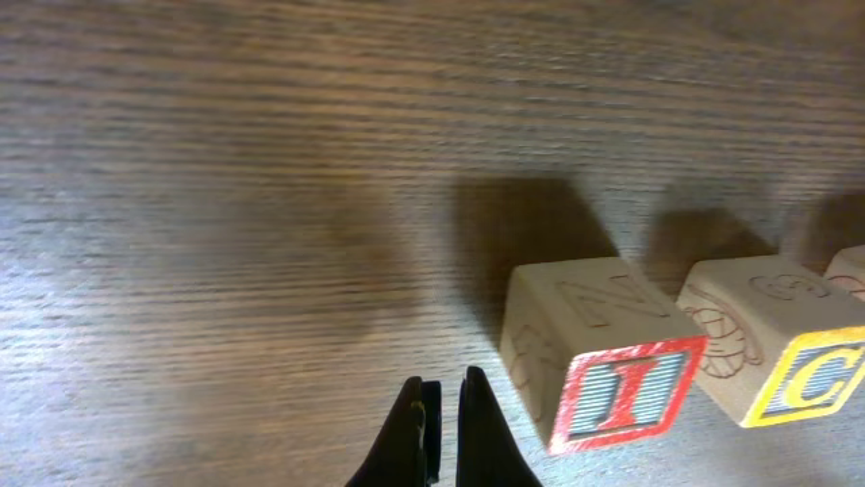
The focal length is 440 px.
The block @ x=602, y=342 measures 43 mm across.
